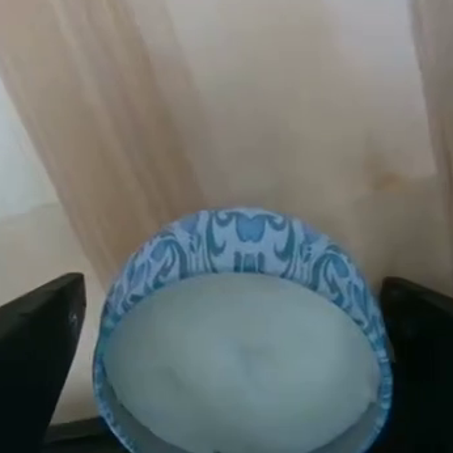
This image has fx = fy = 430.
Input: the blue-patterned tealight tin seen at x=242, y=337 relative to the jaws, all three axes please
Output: 0.0 cm to the right, then 0.2 cm down, then 1.6 cm back.
